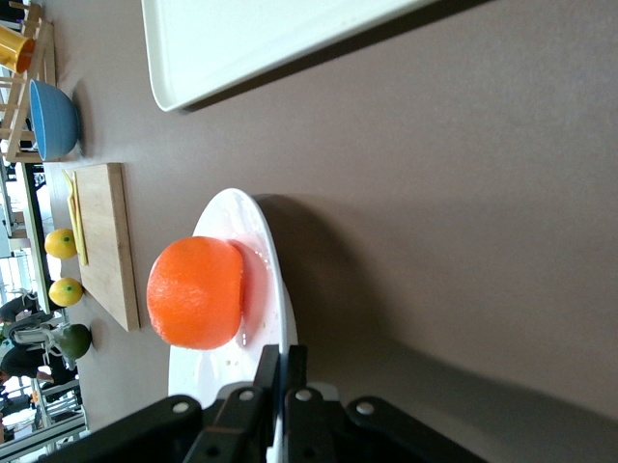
Next, the distance between the orange at (196, 292) and point (478, 432). In centimetres, please. Round it. Say it as you would aloud. fifteen centimetres
Tell me how far into the scene point (226, 408) sits, measured from the camera. In centimetres, please. Round it. Say it as you would aloud. eleven centimetres
Farther one, point (529, 231) or the orange at (196, 292)? the orange at (196, 292)
